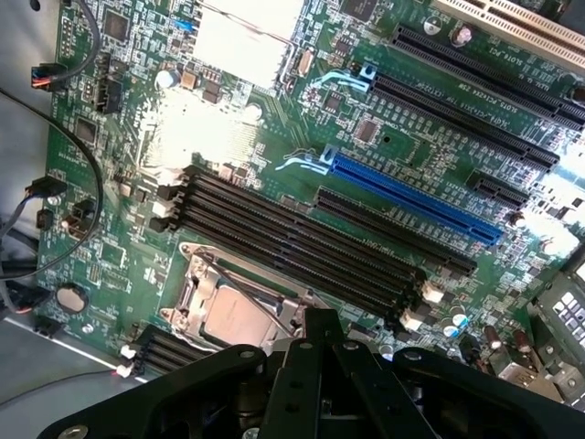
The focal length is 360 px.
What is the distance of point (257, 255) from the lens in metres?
0.208

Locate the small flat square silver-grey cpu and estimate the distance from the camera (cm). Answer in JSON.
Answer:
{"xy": [239, 315], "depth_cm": 22.5}

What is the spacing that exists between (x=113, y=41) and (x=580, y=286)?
259 millimetres

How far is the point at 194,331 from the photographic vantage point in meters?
0.239

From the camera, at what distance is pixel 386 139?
17.4cm

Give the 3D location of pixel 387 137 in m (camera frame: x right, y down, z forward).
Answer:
(0.046, -0.042, 0.174)

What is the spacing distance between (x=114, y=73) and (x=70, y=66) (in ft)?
0.085

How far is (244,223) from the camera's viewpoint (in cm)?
20.7

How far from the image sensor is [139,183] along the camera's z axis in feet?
0.684

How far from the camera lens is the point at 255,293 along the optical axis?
0.219m

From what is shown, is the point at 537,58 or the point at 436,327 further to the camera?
the point at 436,327

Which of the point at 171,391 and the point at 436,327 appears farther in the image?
the point at 436,327

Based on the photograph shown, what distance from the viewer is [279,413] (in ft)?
0.245

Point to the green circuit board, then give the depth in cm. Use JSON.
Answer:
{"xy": [275, 137], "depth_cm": 18.4}

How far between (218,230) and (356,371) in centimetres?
13.8

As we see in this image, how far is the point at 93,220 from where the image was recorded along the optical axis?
200 mm

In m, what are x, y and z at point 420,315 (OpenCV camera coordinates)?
(0.068, 0.049, 0.190)

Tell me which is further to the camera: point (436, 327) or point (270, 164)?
point (436, 327)

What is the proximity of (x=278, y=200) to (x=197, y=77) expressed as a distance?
75mm
